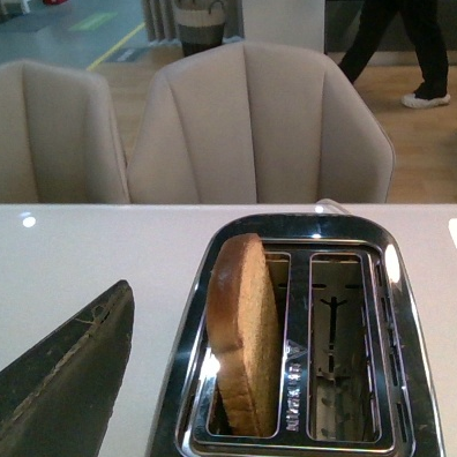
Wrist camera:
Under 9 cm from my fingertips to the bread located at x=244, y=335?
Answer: no
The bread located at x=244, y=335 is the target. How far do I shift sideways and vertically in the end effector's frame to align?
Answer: left: 2.9 cm and down: 11.5 cm
